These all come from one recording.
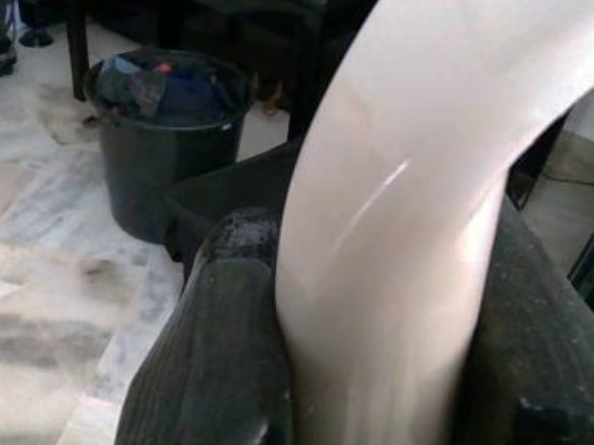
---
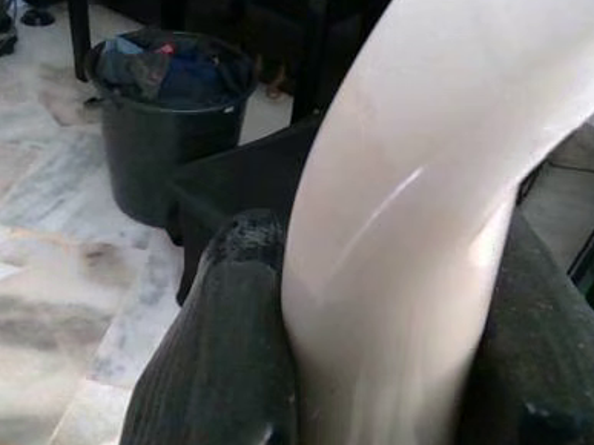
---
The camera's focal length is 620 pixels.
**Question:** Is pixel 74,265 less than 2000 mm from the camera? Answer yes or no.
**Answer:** yes

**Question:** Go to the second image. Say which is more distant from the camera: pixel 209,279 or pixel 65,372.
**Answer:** pixel 65,372

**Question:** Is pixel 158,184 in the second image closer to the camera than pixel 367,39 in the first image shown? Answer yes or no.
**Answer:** no

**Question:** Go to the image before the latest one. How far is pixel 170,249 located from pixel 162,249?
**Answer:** 30 mm

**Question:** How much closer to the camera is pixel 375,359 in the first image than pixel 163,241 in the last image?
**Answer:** 994 mm

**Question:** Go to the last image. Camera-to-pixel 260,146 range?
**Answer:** 897 mm

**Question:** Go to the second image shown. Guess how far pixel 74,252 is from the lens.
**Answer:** 1007 mm

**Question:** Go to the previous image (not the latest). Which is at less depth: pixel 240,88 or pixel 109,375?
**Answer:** pixel 109,375

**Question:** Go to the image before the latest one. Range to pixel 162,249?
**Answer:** 1080 mm

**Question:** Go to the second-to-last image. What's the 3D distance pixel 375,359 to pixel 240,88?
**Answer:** 1010 mm

